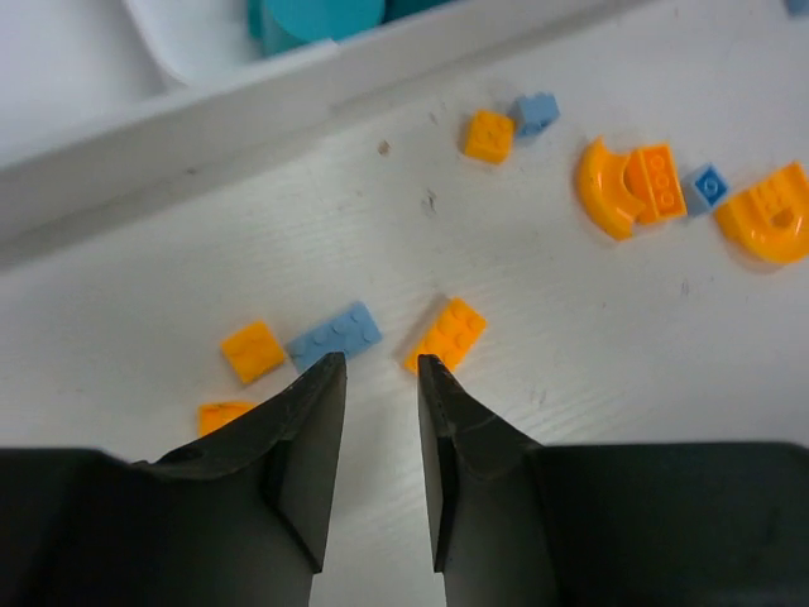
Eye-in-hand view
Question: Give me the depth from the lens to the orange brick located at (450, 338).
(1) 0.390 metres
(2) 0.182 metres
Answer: (2) 0.182 metres

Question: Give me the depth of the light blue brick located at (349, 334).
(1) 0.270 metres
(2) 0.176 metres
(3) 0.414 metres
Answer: (2) 0.176 metres

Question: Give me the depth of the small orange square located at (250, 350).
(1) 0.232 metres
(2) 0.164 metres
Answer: (2) 0.164 metres

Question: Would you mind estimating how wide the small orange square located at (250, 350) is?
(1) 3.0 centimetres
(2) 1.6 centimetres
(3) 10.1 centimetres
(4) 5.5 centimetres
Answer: (2) 1.6 centimetres

